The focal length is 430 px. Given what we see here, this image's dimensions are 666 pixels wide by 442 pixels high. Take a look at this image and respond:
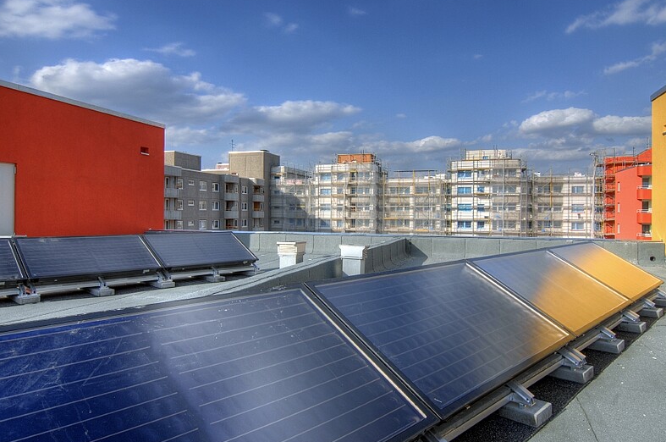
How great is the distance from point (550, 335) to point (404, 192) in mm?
60467

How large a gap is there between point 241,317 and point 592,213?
2540 inches

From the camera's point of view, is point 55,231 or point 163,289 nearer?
point 163,289

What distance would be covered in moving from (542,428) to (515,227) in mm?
59038

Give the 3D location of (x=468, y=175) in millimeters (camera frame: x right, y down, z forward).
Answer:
(19595, -6552, 61042)

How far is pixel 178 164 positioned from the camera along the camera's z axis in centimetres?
7228

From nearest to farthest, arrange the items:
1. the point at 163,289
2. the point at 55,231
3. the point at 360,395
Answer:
1. the point at 360,395
2. the point at 163,289
3. the point at 55,231

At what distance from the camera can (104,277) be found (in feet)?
29.1

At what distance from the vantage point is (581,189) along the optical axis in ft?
193

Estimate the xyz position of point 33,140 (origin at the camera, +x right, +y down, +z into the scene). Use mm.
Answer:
(-10336, -2772, 15148)

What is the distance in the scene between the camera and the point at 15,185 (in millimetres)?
14769

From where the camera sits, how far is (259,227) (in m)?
75.3

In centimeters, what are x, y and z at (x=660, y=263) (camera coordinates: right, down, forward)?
(999, 130, 1271)

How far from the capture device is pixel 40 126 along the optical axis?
15.3m

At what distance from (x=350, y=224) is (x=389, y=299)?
203 ft

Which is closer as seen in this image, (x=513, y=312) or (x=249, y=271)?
(x=513, y=312)

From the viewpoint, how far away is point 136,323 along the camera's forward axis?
217cm

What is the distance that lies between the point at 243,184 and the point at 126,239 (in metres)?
64.9

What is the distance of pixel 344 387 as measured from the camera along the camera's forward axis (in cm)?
219

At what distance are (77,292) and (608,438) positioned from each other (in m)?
9.36

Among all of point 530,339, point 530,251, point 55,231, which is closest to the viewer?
point 530,339

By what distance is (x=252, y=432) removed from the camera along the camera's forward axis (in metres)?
1.77

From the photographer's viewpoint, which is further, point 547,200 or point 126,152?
point 547,200
